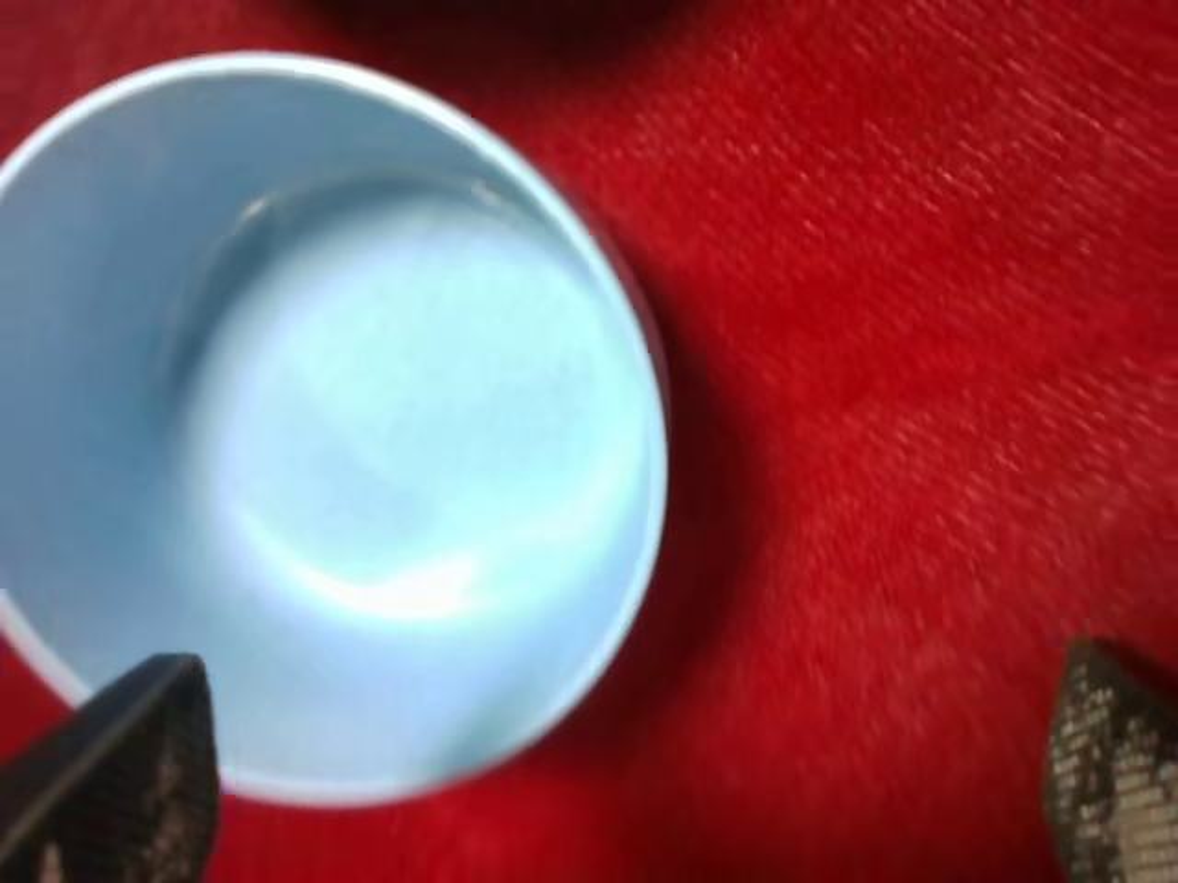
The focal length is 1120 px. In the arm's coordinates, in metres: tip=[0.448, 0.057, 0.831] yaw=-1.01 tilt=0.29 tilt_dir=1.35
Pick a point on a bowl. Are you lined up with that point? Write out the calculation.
Bowl: pixel (324, 424)
Going straight down, the gripper lands at: (693, 511)
Offset right in the picture ≈ -0.070 m
Offset up in the picture ≈ 0.014 m
Picture right, in the arm's axes = (cos(yaw), sin(yaw)) = (cos(-1.01), sin(-1.01)) = (0.532, -0.847)
Picture up, in the arm's axes = (-sin(yaw), cos(yaw)) = (0.847, 0.532)
Move = offset right × picture right + offset up × picture up = -0.070 × (0.532, -0.847) + 0.014 × (0.847, 0.532) = (-0.025, 0.067) m
Target = tip + move = (0.448, 0.057) + (-0.025, 0.067) = (0.423, 0.124) m
Length of the move = √((-0.025)² + 0.067²) = 0.072 m
Lined up (within 0.02 m)? 0.072 ≥ 0.02, so no
